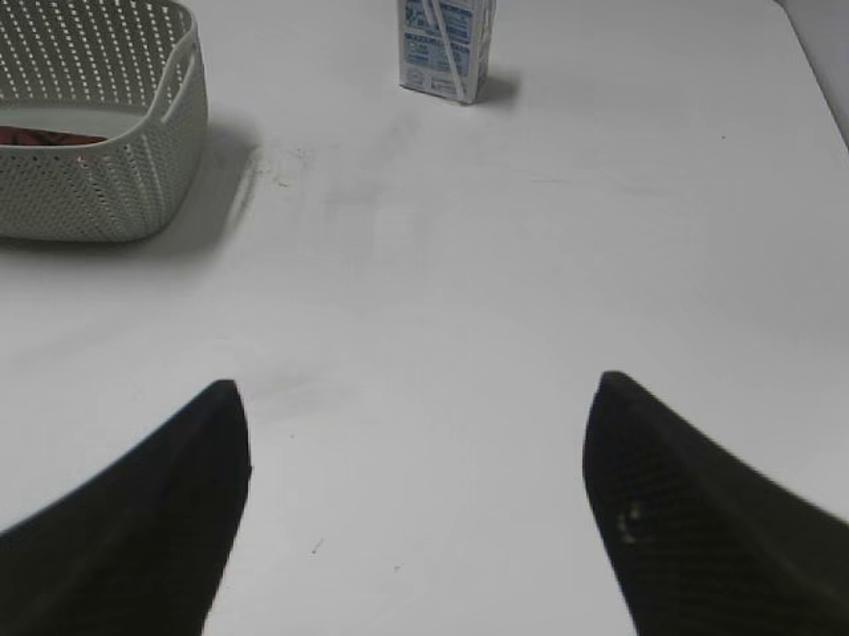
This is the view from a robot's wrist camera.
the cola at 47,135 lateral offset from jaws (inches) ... 8.9 left
